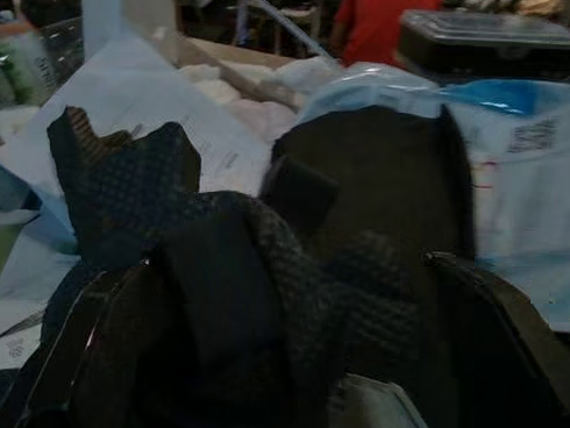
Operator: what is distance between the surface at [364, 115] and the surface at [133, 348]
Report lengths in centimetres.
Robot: ~23.6 cm
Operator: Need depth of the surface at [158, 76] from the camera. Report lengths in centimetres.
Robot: Roughly 26.9 cm from the viewpoint.
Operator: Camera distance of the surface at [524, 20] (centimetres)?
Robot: About 54.9 cm.
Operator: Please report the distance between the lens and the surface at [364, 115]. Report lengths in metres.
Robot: Maybe 0.294 m.
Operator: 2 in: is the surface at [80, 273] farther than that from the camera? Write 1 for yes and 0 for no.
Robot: 1
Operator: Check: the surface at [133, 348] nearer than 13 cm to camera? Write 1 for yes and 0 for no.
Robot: 1
